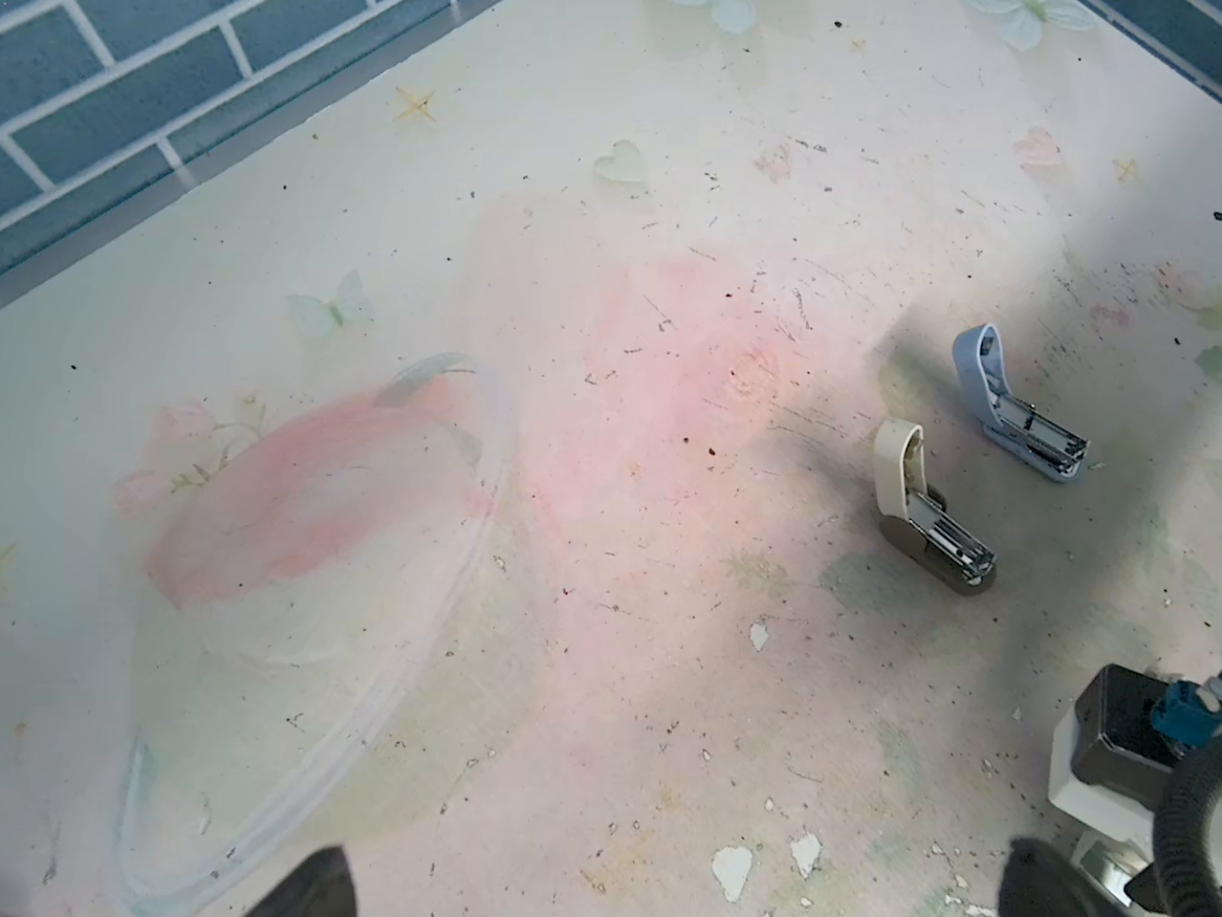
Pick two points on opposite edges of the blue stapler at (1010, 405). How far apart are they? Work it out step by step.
True span ≈ 10.2 cm
Opposite edges: (956, 337), (1069, 480)
Span in pixels = √((1069 − 956)² + (480 − 337)²) = 182 px
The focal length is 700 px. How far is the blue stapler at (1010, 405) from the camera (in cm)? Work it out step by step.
Distance from the camera = focal length × true span ÷ span in pixels = 700 × 10.2 ÷ 182 = 39.2 cm
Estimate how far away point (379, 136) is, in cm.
44.2
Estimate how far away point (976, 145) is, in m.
0.494
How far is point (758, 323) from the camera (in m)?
0.424
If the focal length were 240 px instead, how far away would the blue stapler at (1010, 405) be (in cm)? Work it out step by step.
Distance from the camera = focal length × true span ÷ span in pixels = 240 × 10.2 ÷ 182 = 13.5 cm
